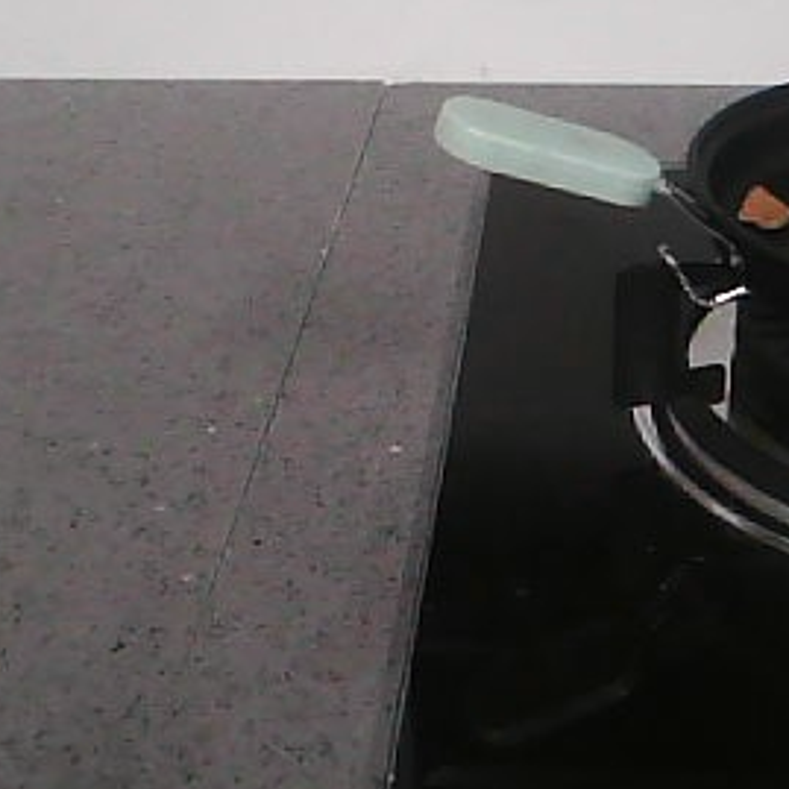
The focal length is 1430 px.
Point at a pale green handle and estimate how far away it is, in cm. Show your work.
Pixel: (500, 139)
Opposite edges: (437, 120), (657, 182)
Size in the image = √((657 - 437)² + (182 - 120)²) = 229 px
Real size ≈ 6.4 cm
Depth = focal length × real size / size in the image = 1430 × 6.4 / 229 = 40.0 cm
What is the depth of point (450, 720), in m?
0.36
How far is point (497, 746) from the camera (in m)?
0.35
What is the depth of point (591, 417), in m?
0.47
